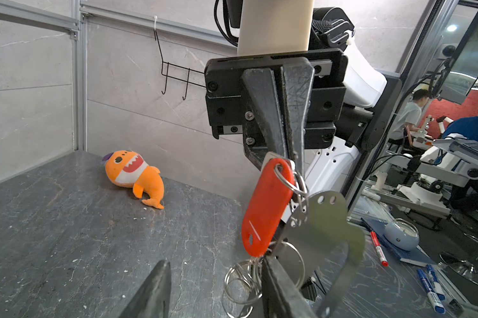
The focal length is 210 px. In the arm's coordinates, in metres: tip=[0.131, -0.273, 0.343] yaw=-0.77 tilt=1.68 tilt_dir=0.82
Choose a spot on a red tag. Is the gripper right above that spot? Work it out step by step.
Red tag: pixel (267, 207)
Spot straight below the gripper: below the image
Gap right in the image ≈ 0.021 m
Gap up in the image ≈ 0.016 m
Image right, in the arm's axes = (cos(yaw), sin(yaw)) = (cos(-0.77), sin(-0.77)) = (0.718, -0.696)
Image up, in the arm's axes = (-sin(yaw), cos(yaw)) = (0.696, 0.718)
Move = gap right * image right + gap up * image up = 0.021 * (0.718, -0.696) + 0.016 * (0.696, 0.718) = (0.026, -0.003) m
New position = tip + move = (0.131, -0.273) + (0.026, -0.003) = (0.157, -0.276) m
Distance to move = sqrt(0.026^2 + (-0.003)^2) = 0.026 m
Lined up (within 0.02 m)? 0.026 >= 0.02, so no
